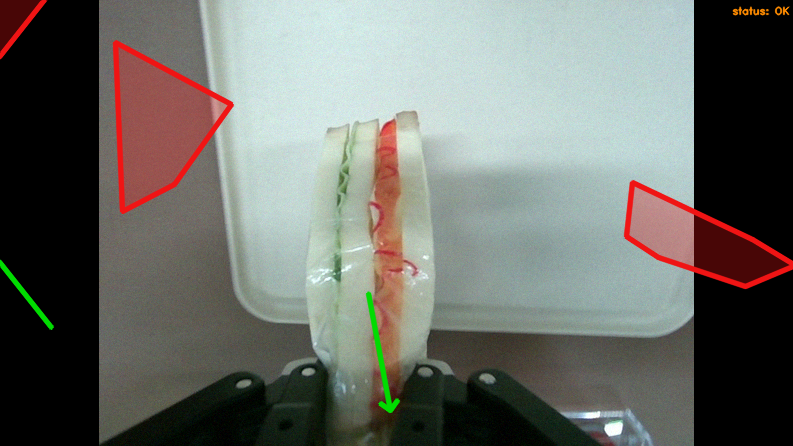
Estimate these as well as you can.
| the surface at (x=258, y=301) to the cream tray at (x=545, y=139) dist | 26.1 cm |
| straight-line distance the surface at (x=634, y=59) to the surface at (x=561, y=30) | 5.4 cm |
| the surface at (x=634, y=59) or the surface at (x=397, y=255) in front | The surface at (x=397, y=255) |
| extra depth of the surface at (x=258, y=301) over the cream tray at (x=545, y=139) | 4.4 cm |
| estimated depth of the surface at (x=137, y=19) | 23.8 cm |
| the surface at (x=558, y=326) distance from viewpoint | 30.9 cm |
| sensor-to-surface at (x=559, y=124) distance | 25.5 cm |
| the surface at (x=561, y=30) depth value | 23.6 cm |
